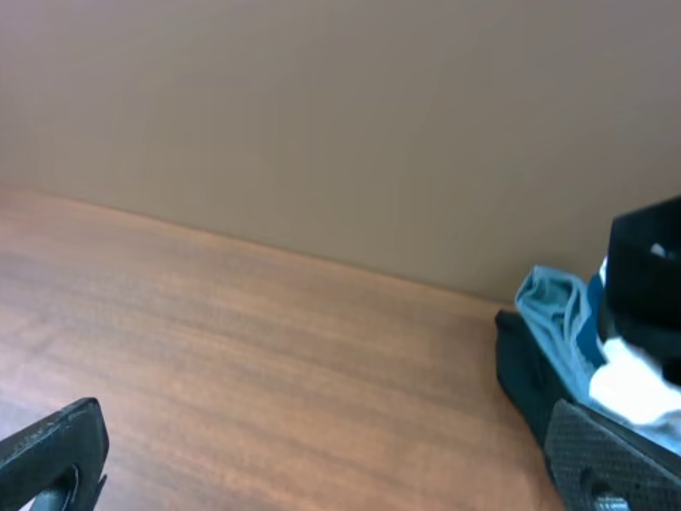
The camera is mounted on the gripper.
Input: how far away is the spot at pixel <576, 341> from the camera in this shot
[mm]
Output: 426
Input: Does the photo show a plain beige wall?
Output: Yes.
